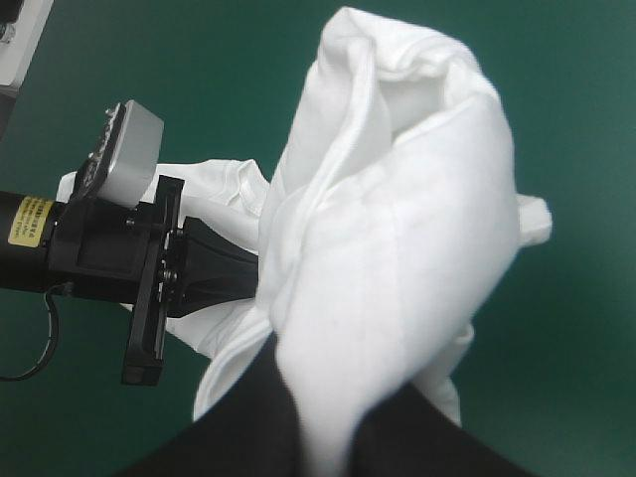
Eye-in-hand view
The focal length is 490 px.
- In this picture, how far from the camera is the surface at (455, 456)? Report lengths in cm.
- 6.4 cm, roughly.
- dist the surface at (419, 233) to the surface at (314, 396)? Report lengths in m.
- Somewhere around 0.031 m.
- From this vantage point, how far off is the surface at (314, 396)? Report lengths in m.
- Roughly 0.078 m.
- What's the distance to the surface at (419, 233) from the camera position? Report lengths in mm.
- Somewhere near 81 mm.
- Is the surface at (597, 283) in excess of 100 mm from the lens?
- Yep
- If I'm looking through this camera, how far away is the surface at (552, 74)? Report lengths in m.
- That's 0.282 m.
